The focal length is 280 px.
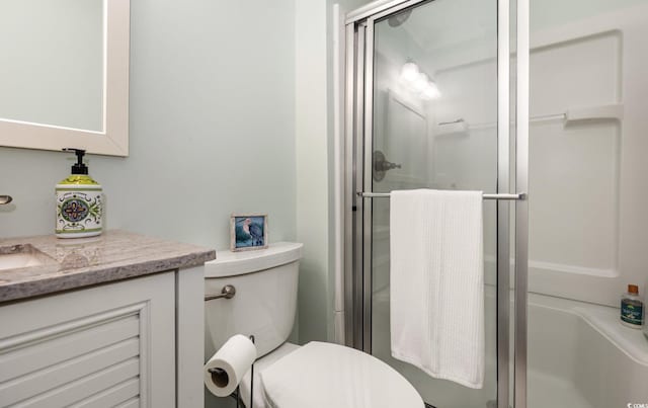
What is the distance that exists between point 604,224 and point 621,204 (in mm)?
114

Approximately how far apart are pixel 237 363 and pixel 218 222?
1.95 ft

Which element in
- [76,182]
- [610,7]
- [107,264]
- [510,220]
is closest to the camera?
[107,264]

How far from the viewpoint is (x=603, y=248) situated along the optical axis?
4.55ft

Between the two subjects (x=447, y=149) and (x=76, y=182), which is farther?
(x=447, y=149)

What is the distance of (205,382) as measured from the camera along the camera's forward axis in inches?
22.9

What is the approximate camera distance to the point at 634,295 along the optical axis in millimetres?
1227

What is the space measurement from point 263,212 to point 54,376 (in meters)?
0.86

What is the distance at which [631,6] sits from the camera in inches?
52.0

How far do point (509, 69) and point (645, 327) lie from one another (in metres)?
1.13

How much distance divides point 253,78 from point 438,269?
1026mm

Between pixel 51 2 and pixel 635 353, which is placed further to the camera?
pixel 635 353

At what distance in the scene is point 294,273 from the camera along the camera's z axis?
106 centimetres

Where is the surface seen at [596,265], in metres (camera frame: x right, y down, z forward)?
(1.35, 0.31, 1.40)

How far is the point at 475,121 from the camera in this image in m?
0.99

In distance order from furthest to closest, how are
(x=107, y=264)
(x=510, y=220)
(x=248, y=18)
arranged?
(x=248, y=18) → (x=510, y=220) → (x=107, y=264)

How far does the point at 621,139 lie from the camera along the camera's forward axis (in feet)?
4.39

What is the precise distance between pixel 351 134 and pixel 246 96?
0.48m

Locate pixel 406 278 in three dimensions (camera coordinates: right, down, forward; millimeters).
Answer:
(309, 280, 1062)

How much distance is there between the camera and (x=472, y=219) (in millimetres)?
917

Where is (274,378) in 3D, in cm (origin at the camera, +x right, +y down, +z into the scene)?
(-14, 49, 80)

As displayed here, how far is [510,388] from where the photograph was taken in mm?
928

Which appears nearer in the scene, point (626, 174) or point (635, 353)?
point (635, 353)
